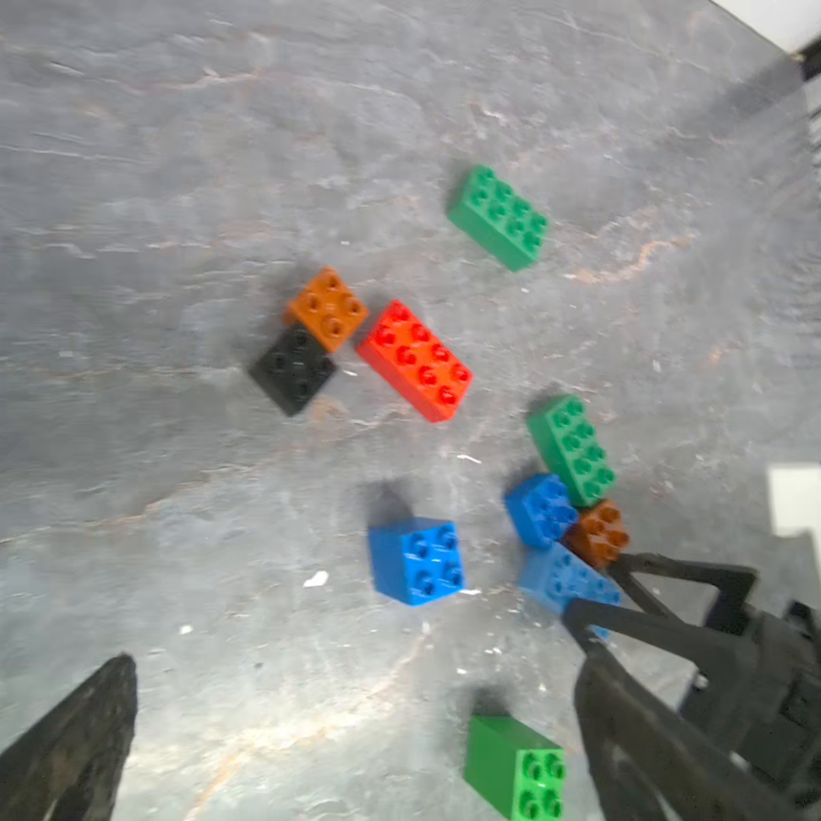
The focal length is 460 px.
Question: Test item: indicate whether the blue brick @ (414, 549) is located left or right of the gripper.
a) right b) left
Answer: a) right

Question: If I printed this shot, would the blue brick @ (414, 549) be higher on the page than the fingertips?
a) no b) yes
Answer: b) yes

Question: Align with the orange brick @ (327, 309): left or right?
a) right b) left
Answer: b) left

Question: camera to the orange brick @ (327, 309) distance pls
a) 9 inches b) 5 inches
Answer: a) 9 inches

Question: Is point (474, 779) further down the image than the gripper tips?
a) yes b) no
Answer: a) yes

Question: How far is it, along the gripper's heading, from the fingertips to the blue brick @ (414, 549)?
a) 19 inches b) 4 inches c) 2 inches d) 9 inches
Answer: b) 4 inches

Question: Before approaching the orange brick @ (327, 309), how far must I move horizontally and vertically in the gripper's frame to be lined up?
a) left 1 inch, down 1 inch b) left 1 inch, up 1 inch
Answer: b) left 1 inch, up 1 inch

